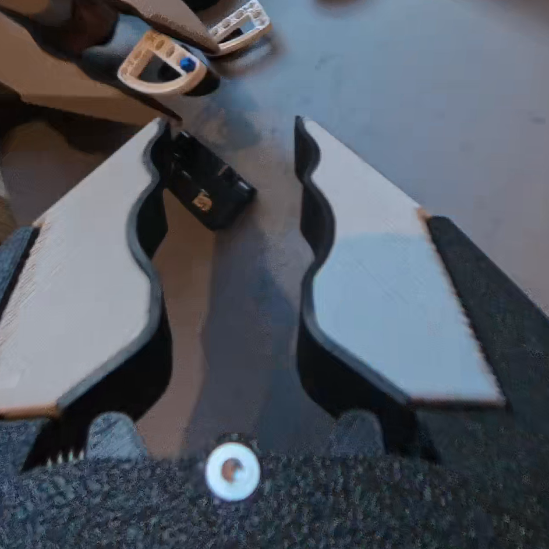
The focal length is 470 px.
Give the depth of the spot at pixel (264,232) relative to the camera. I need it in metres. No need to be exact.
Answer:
0.20
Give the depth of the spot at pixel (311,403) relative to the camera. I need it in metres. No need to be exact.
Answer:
0.17
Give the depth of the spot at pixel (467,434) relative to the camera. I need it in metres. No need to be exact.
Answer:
0.07
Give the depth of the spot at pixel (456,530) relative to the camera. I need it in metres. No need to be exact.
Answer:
0.06
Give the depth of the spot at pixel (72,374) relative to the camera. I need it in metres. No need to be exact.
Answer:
0.07
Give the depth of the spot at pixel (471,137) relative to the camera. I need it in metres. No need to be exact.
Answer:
0.17
